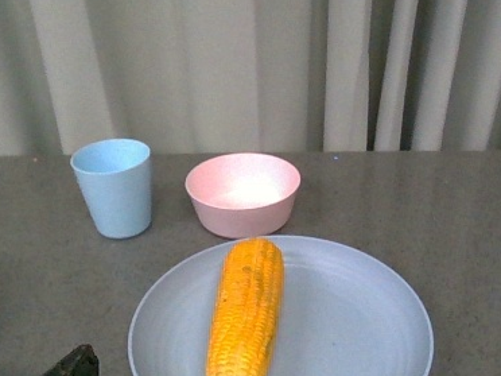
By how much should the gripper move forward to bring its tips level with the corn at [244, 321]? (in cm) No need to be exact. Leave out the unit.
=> 22
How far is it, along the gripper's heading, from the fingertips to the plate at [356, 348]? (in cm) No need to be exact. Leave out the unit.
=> 24
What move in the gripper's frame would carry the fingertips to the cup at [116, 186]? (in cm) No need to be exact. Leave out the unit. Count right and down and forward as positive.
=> [-16, 14, 39]
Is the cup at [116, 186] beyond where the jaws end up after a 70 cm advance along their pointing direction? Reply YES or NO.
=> NO
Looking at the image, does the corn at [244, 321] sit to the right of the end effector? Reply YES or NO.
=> NO
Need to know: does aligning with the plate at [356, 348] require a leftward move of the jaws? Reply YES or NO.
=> NO
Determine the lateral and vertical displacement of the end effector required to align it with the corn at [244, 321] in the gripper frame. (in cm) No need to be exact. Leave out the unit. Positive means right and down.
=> [-3, 17]
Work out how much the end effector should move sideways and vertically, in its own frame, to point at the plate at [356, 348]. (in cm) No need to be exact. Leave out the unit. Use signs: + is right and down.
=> [5, 21]
